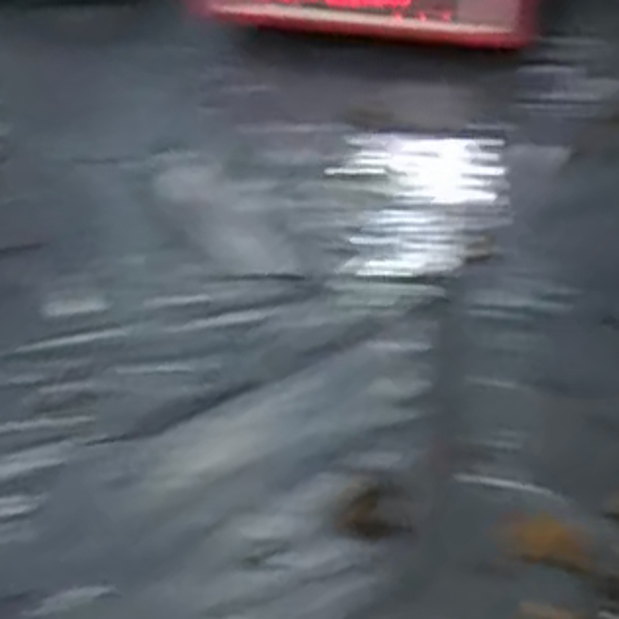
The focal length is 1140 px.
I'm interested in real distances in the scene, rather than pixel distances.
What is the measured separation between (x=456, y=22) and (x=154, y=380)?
1.548 ft

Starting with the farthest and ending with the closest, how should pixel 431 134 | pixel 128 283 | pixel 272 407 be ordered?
1. pixel 431 134
2. pixel 128 283
3. pixel 272 407

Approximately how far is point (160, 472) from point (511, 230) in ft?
1.028

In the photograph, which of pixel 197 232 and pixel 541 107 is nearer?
pixel 197 232

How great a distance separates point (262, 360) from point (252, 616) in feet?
0.622

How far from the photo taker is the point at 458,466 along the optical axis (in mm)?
645

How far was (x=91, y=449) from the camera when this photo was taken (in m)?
0.681

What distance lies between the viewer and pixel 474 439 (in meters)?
0.659

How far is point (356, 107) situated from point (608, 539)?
50.3 centimetres

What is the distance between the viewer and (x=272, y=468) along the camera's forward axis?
654 millimetres

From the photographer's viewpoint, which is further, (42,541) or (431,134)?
(431,134)

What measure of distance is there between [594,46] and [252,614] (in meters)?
0.662

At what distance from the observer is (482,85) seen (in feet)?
3.225

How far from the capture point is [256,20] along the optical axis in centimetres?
106.1

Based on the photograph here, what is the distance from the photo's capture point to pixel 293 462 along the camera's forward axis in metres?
0.654

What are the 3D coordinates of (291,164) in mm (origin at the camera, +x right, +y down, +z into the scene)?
(-14, -118, 919)

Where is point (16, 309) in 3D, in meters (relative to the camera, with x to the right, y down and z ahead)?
(-0.196, -0.001, 0.783)

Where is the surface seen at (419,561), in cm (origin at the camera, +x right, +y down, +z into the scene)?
(5.8, 13.1, 60.0)

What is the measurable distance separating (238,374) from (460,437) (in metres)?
0.148

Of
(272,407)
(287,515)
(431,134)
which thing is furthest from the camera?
(431,134)

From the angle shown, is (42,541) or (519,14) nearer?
(42,541)

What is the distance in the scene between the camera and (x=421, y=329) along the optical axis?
739 millimetres

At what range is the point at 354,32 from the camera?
1.031 m
